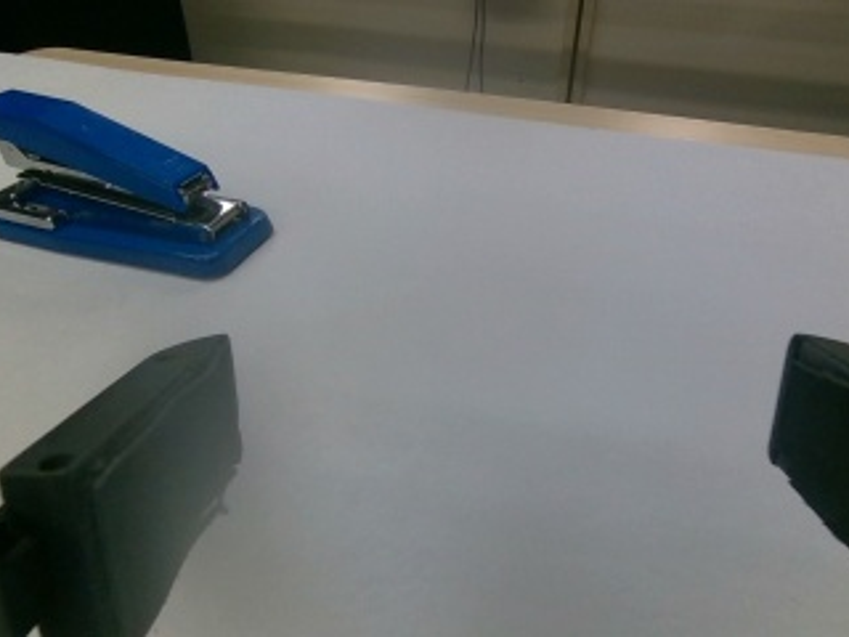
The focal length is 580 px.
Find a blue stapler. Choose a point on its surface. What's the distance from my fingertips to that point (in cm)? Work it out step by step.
Where the fingertips would meet: at (495, 351), depth ~ 11.2 cm
Blue stapler: at (112, 200), depth ~ 25.6 cm
Ahead = object depth - fingertip depth = 25.6 - 11.2 = 14.4 cm
Right of the fingertips ~ -16.0 cm
Down from the fingertips ~ -5.9 cm
Total distance = sqrt(ahead**2 + right**2 + down**2) = sqrt(14.4**2 + (-16.0)**2 + (-5.9)**2) = 22.3 cm
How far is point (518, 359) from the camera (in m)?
0.210
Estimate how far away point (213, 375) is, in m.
0.081
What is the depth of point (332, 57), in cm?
148.4
